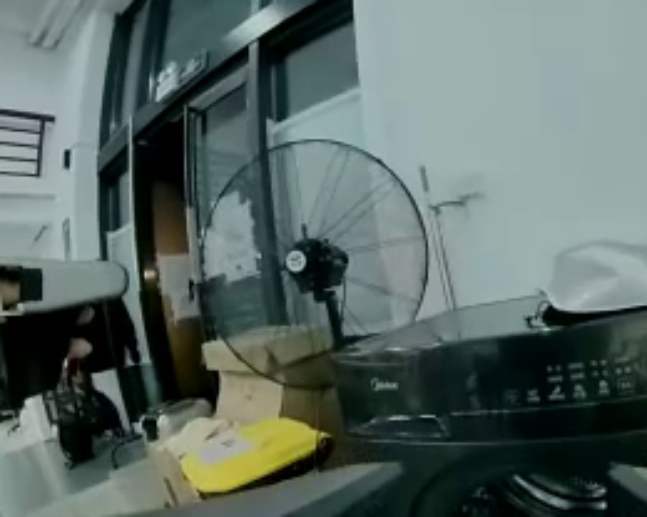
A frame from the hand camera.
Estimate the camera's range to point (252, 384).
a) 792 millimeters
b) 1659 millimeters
b
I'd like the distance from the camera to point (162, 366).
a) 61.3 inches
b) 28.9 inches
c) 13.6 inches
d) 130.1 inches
d
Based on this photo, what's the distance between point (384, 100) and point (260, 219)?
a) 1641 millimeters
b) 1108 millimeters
b
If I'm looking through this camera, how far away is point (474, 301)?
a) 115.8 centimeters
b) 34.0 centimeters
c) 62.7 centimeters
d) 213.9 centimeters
a
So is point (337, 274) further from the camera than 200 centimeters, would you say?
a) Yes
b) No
b
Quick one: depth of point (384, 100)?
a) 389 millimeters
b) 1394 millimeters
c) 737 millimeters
b
